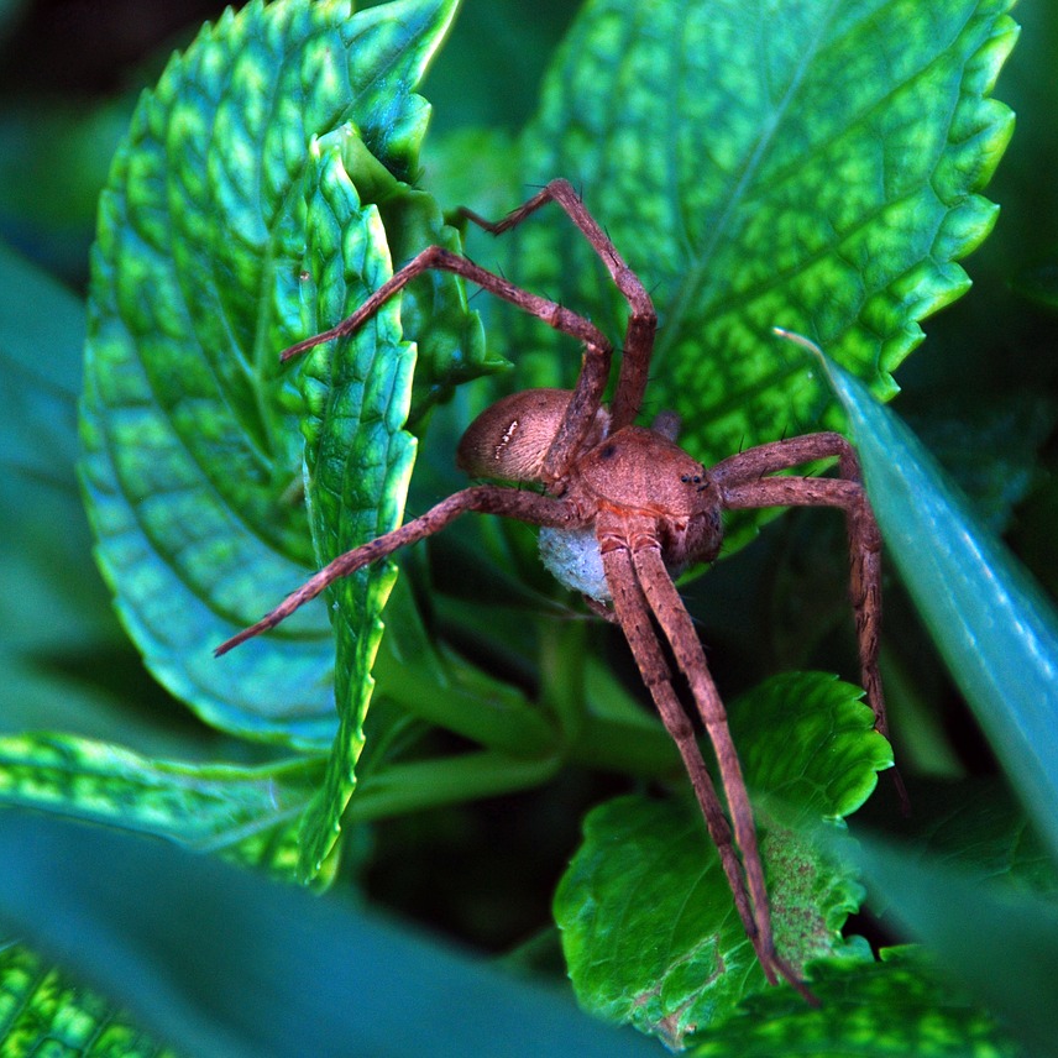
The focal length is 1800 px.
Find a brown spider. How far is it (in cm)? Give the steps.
Pixel: (628, 522)
Edges: (464, 213), (812, 996)
Size in pixels = sqrt((812 - 464)**2 + (996 - 213)**2) = 857 px
Real size ~ 7.2 cm
Distance = focal length * real size / size in pixels = 1800 * 7.2 / 857 = 15.1 cm
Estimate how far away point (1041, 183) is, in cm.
16.6
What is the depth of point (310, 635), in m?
0.153
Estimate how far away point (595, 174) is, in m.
0.152
